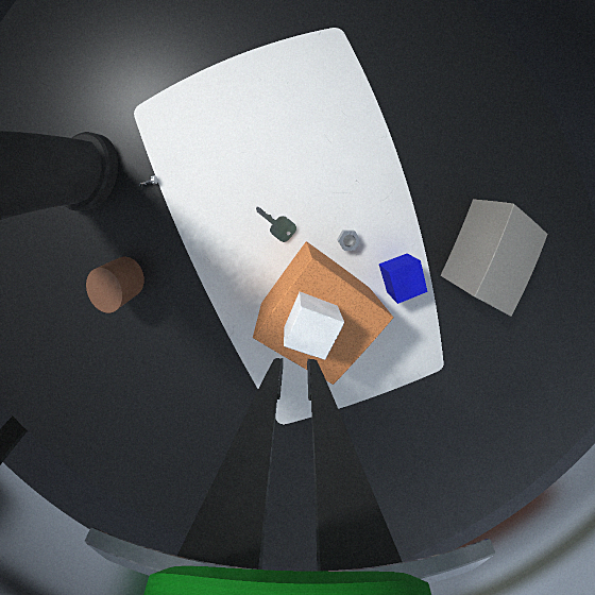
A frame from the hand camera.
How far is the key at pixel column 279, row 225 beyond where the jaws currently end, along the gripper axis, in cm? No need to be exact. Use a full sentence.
Ignoring sideways offset, the key at pixel column 279, row 225 is ahead of the fingertips along the tool axis by 15 centimeters.
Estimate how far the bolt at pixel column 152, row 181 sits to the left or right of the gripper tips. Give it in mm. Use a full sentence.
Laterally, the bolt at pixel column 152, row 181 lies away from the gripper tips by 146 millimeters to the left.
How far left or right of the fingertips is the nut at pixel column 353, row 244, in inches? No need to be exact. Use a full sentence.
Seen from the wrist camera, the nut at pixel column 353, row 244 is offset from the fingertips by 2 inches to the right.
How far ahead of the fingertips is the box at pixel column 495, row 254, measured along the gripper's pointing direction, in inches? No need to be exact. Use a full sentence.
The axial distance from the jaws to the box at pixel column 495, row 254 is 3 inches.
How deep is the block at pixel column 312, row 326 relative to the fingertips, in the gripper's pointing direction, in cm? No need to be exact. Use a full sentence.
In the gripper's forward direction, the gap from the tips to the block at pixel column 312, row 326 measures 4 centimeters.
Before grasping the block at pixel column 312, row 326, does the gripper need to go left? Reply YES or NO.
NO.
